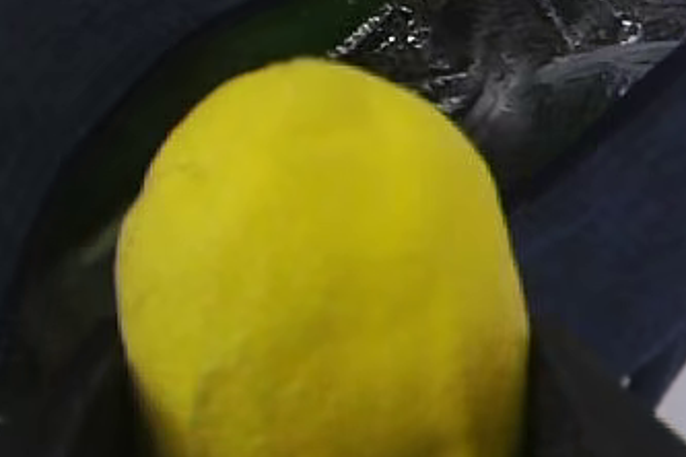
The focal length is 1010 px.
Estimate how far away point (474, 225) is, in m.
0.109
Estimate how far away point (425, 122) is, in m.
0.113
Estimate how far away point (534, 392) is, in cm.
10.7
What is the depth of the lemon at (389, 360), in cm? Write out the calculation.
Physical span ≈ 4.2 cm
Edge pixels: (136, 388), (527, 345)
Span in pixels = √((527 − 136)² + (388 − 345)²) = 393 px
Distance from the camera = focal length × physical span ÷ span in pixels = 1010 × 4.2 ÷ 393 = 10.8 cm
